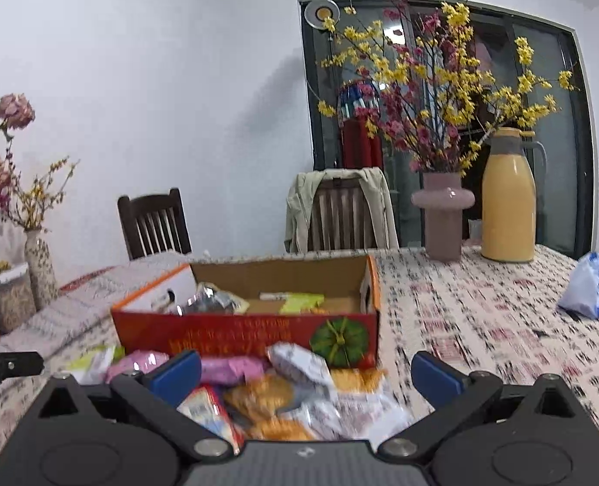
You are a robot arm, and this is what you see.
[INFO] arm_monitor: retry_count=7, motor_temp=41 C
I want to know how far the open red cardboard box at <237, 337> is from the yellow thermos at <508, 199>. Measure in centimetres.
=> 63.6 cm
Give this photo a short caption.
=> Dining table with snacks and flowers
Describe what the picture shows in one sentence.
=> A gripper faces a table with a patterned cloth, holding an open red box, a pile of wrapped items, a vase of yellow and pink flowers and a yellow jug, with chairs behind it.
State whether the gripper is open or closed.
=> The gripper is open.
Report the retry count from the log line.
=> 7 retries
